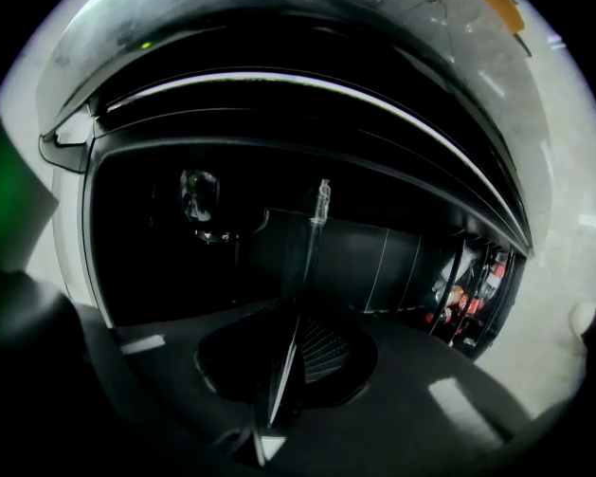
Q1. What's the range from the camera to pixel x=343, y=227?
a. 37.5 cm
b. 20.3 cm
A1. a

Q2. How far does the camera sit from pixel x=356, y=290?
a. 88.4 cm
b. 40.7 cm
c. 191.9 cm
A2. b

Q3. How far off is pixel x=329, y=237 from whoever took this picture?
a. 37.7 cm
b. 23.7 cm
c. 60.2 cm
d. 95.9 cm
A3. a

Q4. Depth reading at pixel x=336, y=287?
a. 59.9 cm
b. 26.8 cm
c. 40.1 cm
d. 17.9 cm
A4. c

Q5. Give me the depth of pixel x=329, y=273.
a. 166.4 cm
b. 39.2 cm
c. 102.8 cm
d. 63.5 cm
A5. b

Q6. How much distance lies between pixel x=356, y=290 and pixel x=331, y=252, point to point?
a. 15.1 cm
b. 8.7 cm
c. 5.0 cm
A6. a

